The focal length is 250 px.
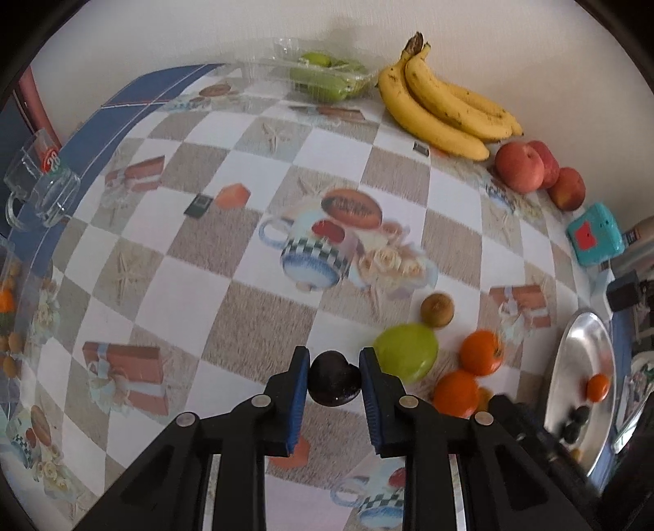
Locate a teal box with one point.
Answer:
(595,235)

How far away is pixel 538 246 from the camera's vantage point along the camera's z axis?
23.1 cm

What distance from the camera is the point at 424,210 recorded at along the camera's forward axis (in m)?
0.215

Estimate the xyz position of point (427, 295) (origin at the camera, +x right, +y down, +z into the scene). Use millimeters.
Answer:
(77, 6, 190)

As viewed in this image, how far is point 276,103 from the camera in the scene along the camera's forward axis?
24.8 cm

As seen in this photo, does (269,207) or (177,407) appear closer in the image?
(177,407)

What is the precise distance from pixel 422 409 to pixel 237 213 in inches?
7.49

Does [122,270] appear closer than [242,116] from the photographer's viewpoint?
Yes

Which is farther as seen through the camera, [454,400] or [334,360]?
[454,400]

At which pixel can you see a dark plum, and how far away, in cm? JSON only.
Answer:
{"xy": [334, 378], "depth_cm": 11.3}

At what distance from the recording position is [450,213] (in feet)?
0.719

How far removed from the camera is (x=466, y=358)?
16.0 centimetres

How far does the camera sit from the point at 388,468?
5.60 inches

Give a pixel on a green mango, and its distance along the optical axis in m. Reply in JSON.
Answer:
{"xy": [407, 358], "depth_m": 0.139}

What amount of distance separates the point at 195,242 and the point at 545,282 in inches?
14.30

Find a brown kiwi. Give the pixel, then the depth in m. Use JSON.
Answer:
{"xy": [437, 309], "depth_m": 0.164}

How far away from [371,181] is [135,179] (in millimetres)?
249

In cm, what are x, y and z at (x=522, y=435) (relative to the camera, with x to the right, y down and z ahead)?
(11.2, 8.6, 9.6)

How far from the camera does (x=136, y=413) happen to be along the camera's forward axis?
5.03 inches

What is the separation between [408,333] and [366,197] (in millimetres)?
128

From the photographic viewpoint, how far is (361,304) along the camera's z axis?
0.181 metres
